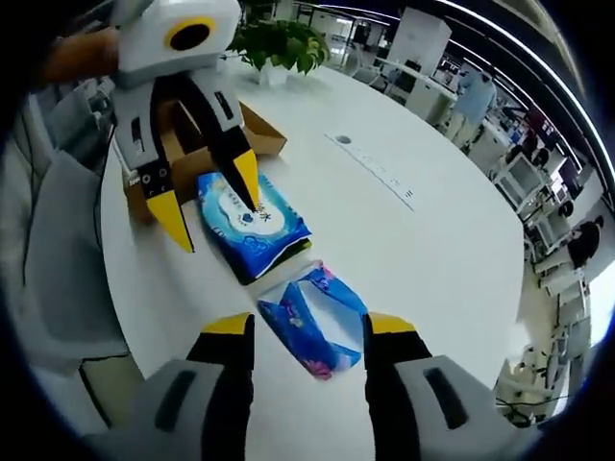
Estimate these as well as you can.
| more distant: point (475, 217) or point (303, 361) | point (475, 217) |
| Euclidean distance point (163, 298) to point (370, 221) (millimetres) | 360 |
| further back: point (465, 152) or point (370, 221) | point (465, 152) |
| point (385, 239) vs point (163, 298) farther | point (385, 239) |
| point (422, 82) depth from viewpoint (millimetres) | 1994 |
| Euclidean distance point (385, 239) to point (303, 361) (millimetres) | 238 |
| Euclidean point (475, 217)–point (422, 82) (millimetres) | 2813 |
